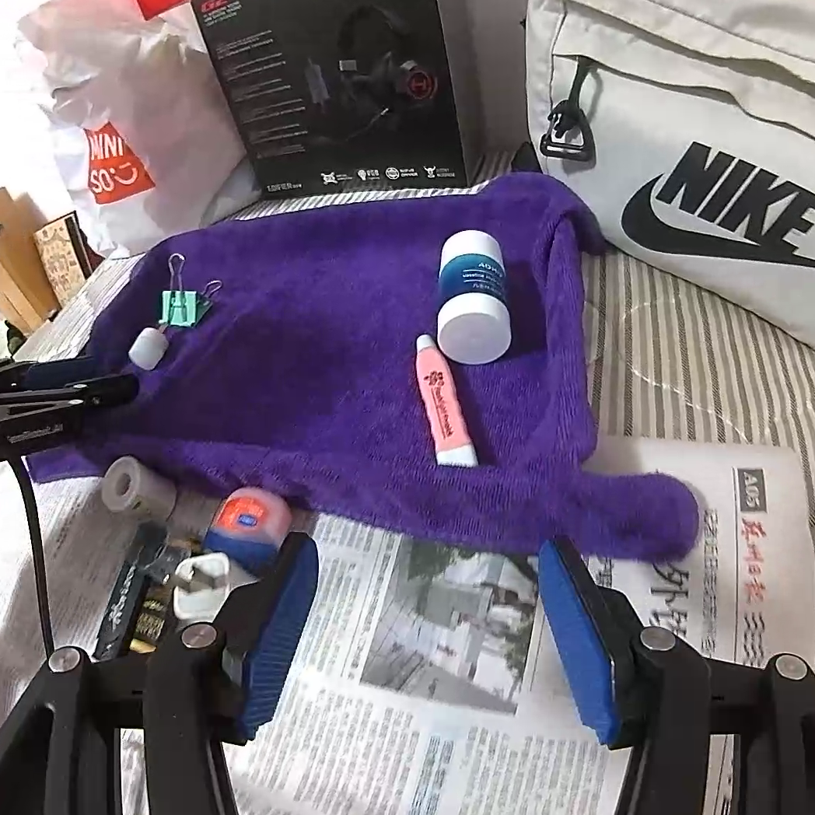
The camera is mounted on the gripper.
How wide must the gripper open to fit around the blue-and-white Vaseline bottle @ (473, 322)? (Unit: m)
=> About 0.032 meters
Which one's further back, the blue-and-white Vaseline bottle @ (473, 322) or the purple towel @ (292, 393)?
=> The purple towel
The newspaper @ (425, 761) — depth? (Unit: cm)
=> About 13.9 centimeters
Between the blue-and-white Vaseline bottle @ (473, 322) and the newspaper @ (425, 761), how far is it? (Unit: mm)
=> About 187 millimeters
